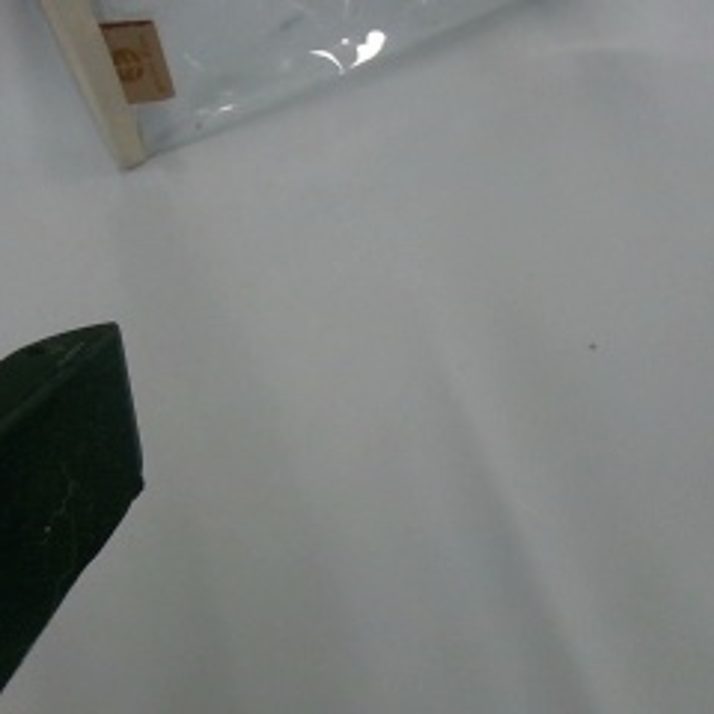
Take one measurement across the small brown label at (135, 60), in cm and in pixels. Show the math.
Real span ≈ 1.7 cm
Endpoints: (117, 67), (162, 52)
Span in the image = sqrt((162 - 117)^2 + (67 - 52)^2) = 47 px
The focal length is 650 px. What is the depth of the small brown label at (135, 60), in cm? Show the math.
Depth = focal length * real span / span in the image = 650 * 1.7 / 47 = 23.5 cm
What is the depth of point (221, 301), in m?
0.238
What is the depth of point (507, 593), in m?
0.200
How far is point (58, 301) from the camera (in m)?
0.241
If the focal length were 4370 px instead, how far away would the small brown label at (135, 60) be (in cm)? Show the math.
Depth = focal length * real span / span in the image = 4370 * 1.7 / 47 = 158.1 cm
